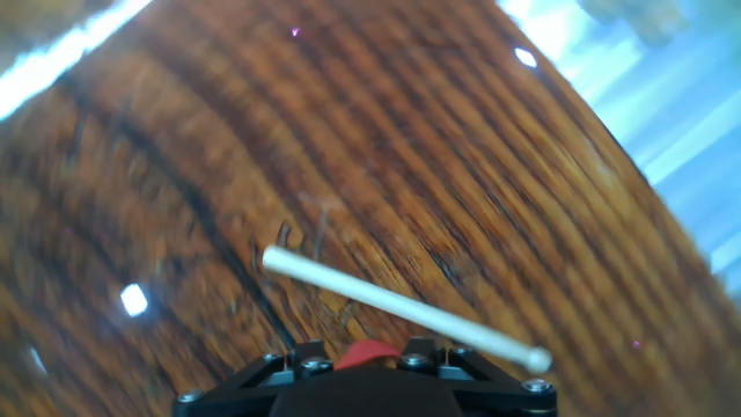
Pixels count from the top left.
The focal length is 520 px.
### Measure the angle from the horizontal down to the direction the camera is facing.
Roughly 85 deg.

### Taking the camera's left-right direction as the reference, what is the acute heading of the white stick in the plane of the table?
Roughly 21 deg.

